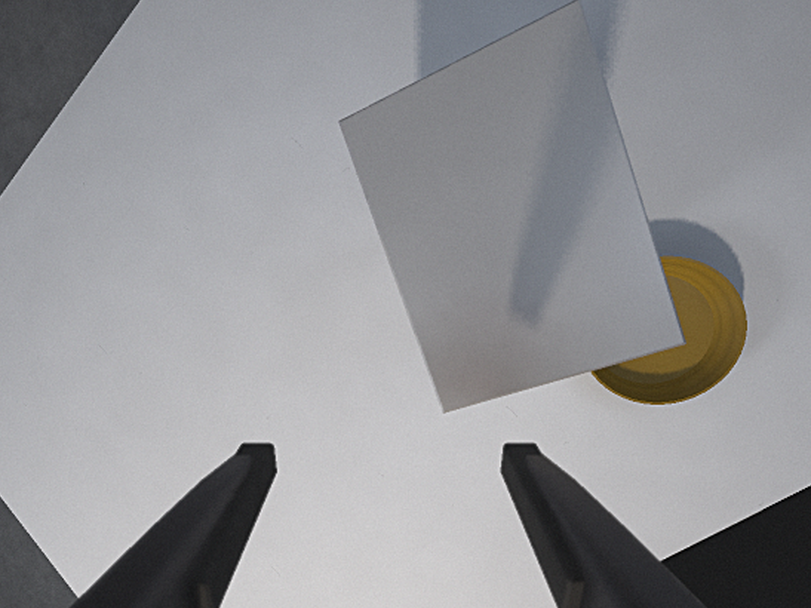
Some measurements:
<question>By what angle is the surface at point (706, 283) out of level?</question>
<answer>55 degrees</answer>
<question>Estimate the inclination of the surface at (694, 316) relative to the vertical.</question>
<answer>90 degrees</answer>
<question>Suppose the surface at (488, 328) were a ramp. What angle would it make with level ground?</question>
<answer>0 degrees</answer>
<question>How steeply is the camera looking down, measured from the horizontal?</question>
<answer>79 degrees</answer>
